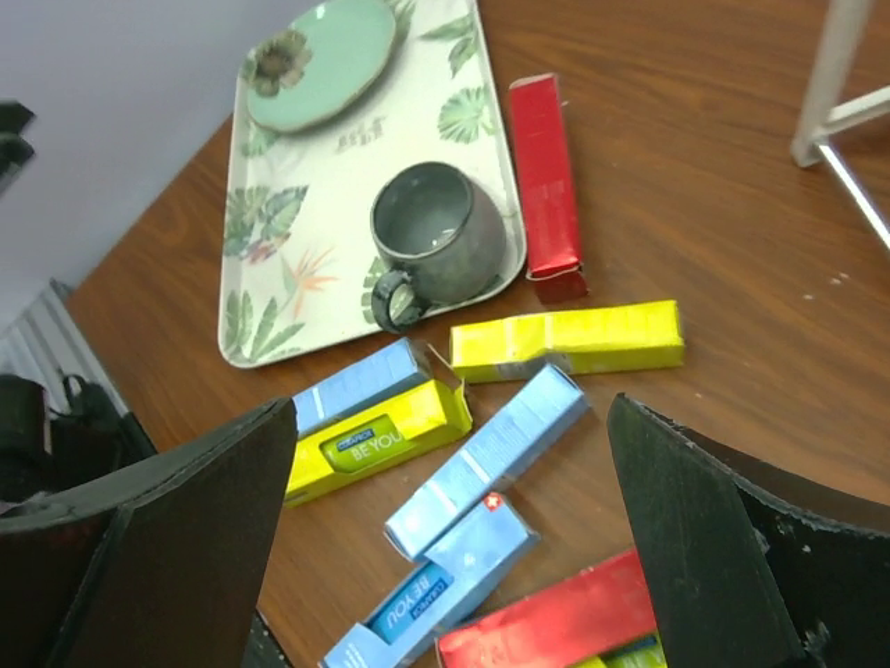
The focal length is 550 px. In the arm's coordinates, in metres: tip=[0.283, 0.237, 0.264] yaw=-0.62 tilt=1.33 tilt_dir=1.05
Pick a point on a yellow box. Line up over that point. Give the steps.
Yellow box: pixel (634, 337)
Spot straight below the gripper: (590, 518)
Offset right in the picture ≈ 0.045 m
Offset up in the picture ≈ 0.104 m
Picture right, in the arm's axes = (cos(yaw), sin(yaw)) = (cos(-0.62), sin(-0.62)) = (0.814, -0.581)
Picture up, in the arm's axes = (-sin(yaw), cos(yaw)) = (0.581, 0.814)
Move = offset right × picture right + offset up × picture up = 0.045 × (0.814, -0.581) + 0.104 × (0.581, 0.814) = (0.097, 0.059) m
Goal = tip + move = (0.283, 0.237) + (0.097, 0.059) = (0.380, 0.296) m
Length of the move = √(0.097² + 0.059²) = 0.114 m
Already lined up (within 0.02 m)? 0.114 ≥ 0.02, so no
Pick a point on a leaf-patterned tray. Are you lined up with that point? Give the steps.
Leaf-patterned tray: pixel (301, 263)
Spot straight below the gripper: (590, 518)
Offset right in the picture ≈ -0.252 m
Offset up in the picture ≈ 0.246 m
Picture right, in the arm's axes = (cos(yaw), sin(yaw)) = (cos(-0.62), sin(-0.62)) = (0.814, -0.581)
Picture up, in the arm's axes = (-sin(yaw), cos(yaw)) = (0.581, 0.814)
Move = offset right × picture right + offset up × picture up = -0.252 × (0.814, -0.581) + 0.246 × (0.581, 0.814) = (-0.062, 0.347) m
Goal = tip + move = (0.283, 0.237) + (-0.062, 0.347) = (0.221, 0.584) m
Length of the move = √((-0.062)² + 0.347²) = 0.352 m
Lined up (within 0.02 m)? 0.352 ≥ 0.02, so no
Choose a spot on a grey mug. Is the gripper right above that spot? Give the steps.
Grey mug: pixel (437, 226)
Spot straight below the gripper: (590, 518)
Offset right in the picture ≈ -0.094 m
Offset up in the picture ≈ 0.226 m
Picture right, in the arm's axes = (cos(yaw), sin(yaw)) = (cos(-0.62), sin(-0.62)) = (0.814, -0.581)
Picture up, in the arm's axes = (-sin(yaw), cos(yaw)) = (0.581, 0.814)
Move = offset right × picture right + offset up × picture up = -0.094 × (0.814, -0.581) + 0.226 × (0.581, 0.814) = (0.055, 0.239) m
Goal = tip + move = (0.283, 0.237) + (0.055, 0.239) = (0.338, 0.476) m
Length of the move = √(0.055² + 0.239²) = 0.245 m
Lined up (within 0.02 m)? 0.245 ≥ 0.02, so no
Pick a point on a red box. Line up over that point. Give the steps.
Red box: pixel (536, 105)
Spot straight below the gripper: (590, 518)
Offset right in the picture ≈ -0.005 m
Offset up in the picture ≈ 0.316 m
Picture right, in the arm's axes = (cos(yaw), sin(yaw)) = (cos(-0.62), sin(-0.62)) = (0.814, -0.581)
Picture up, in the arm's axes = (-sin(yaw), cos(yaw)) = (0.581, 0.814)
Move = offset right × picture right + offset up × picture up = -0.005 × (0.814, -0.581) + 0.316 × (0.581, 0.814) = (0.180, 0.260) m
Goal = tip + move = (0.283, 0.237) + (0.180, 0.260) = (0.463, 0.497) m
Length of the move = √(0.180² + 0.260²) = 0.316 m
Already lined up (within 0.02 m)? 0.316 ≥ 0.02, so no
